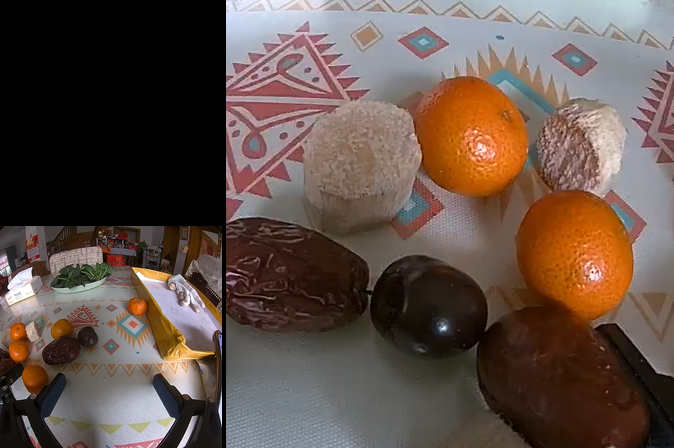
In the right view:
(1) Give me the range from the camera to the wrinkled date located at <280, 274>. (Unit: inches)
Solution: Roughly 3.9in.
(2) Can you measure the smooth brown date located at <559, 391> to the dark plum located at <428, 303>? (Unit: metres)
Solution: About 0.034m apart.
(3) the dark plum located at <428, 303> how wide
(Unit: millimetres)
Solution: 27mm or so.
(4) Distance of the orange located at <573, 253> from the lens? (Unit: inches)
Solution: I'd say 3.9in.
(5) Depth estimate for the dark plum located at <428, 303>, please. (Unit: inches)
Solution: Around 3.7in.
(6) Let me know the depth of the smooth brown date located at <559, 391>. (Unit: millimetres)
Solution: 78mm, roughly.
